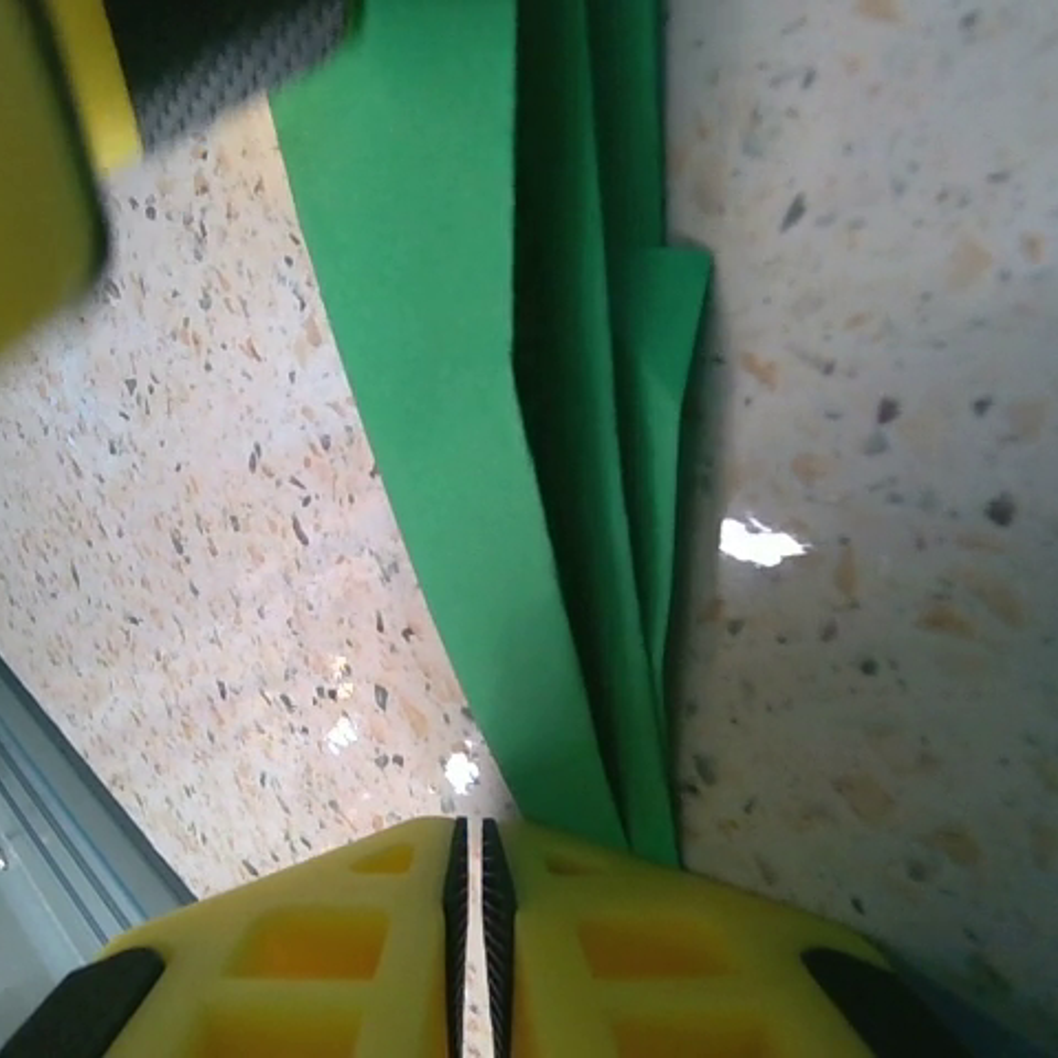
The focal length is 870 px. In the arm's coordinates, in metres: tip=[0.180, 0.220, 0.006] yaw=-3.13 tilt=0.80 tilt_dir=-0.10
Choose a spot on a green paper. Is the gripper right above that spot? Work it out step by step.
Green paper: at (397, 133)
Spot straight below the gripper: (503, 841)
Offset right in the picture ≈ -0.006 m
Offset up in the picture ≈ 0.071 m
Picture right, in the arm's axes = (cos(yaw), sin(yaw)) = (cos(-3.13), sin(-3.13)) = (-1.000, -0.012)
Picture up, in the arm's axes = (-sin(yaw), cos(yaw)) = (0.012, -1.000)
Move = offset right × picture right + offset up × picture up = -0.006 × (-1.000, -0.012) + 0.071 × (0.012, -1.000) = (0.007, -0.071) m
Goal = tip + move = (0.180, 0.220) + (0.007, -0.071) = (0.187, 0.149) m
Length of the move = √(0.007² + (-0.071)²) = 0.071 m
Lined up (within 0.02 m)? 0.071 ≥ 0.02, so no
